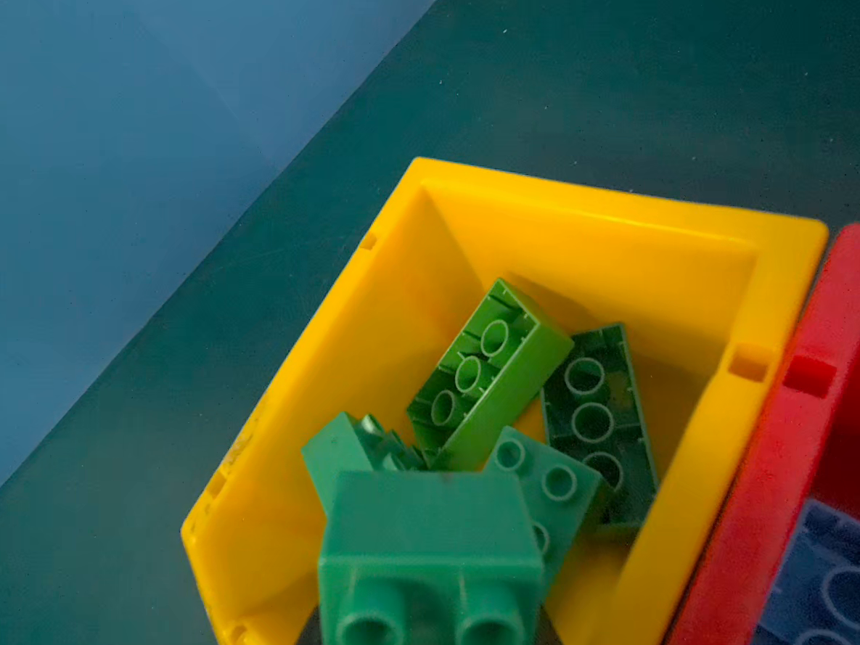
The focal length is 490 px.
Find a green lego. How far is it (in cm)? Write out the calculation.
Location: (510, 347)
Edge pixels: (442, 356), (520, 412)
Size in pixels = sqrt((520 - 442)^2 + (412 - 356)^2) = 96 px
True size ≈ 3.4 cm
Distance = focal length * true size / size in pixels = 490 * 3.4 / 96 = 17.4 cm
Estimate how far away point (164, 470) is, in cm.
28.5
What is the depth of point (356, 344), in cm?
16.4
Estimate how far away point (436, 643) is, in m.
0.067
